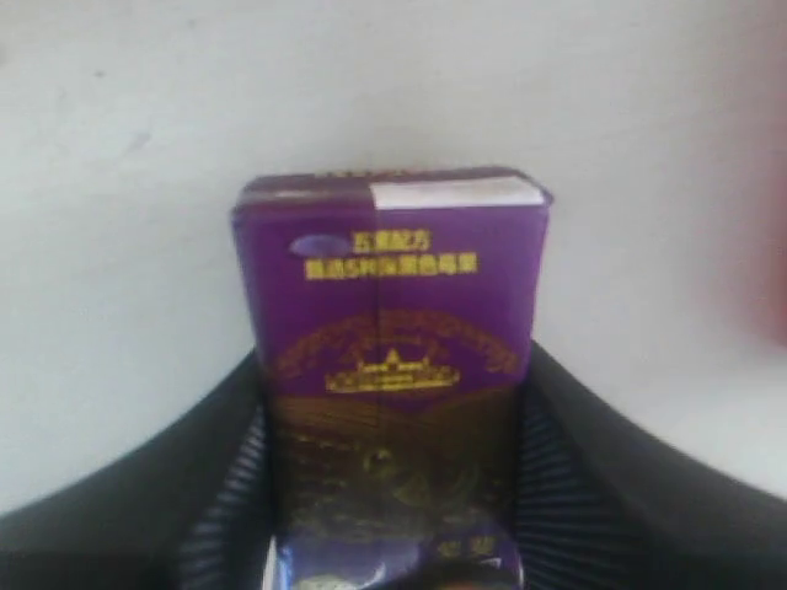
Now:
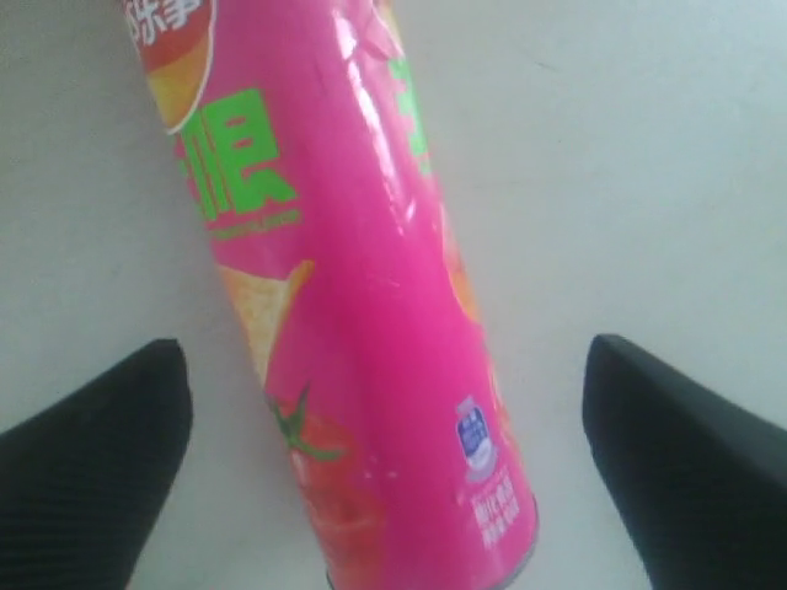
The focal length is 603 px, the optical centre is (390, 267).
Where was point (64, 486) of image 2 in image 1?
on the gripper
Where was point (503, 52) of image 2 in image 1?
out of view
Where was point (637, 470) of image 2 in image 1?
on the gripper
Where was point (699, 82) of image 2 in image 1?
out of view
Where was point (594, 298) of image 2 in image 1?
out of view
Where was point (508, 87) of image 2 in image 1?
out of view
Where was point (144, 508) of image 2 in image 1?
on the gripper
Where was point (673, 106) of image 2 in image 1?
out of view
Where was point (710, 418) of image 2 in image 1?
on the gripper
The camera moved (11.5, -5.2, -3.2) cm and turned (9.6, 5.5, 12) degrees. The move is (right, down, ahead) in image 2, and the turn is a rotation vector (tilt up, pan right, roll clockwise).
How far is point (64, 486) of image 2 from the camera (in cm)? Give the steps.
Match in image 1: it moves with the camera, so can't triangulate
Depth ≈ 7.7 cm
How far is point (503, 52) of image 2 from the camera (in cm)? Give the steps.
Match in image 1: out of view, so can't triangulate
Depth ≈ 21.4 cm
